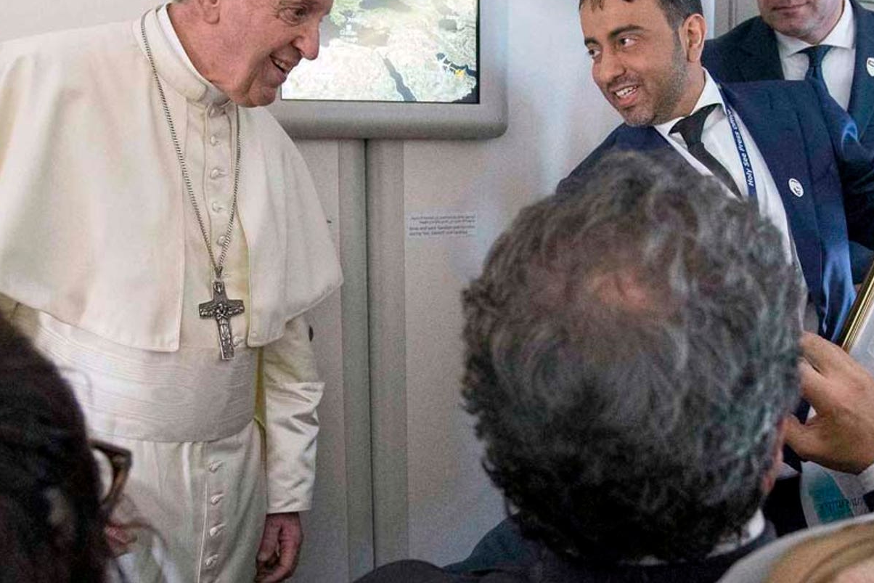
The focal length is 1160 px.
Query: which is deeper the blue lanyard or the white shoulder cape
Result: The blue lanyard
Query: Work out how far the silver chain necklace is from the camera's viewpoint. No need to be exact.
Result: 1.6 m
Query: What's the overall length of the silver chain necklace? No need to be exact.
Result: 0.5 m
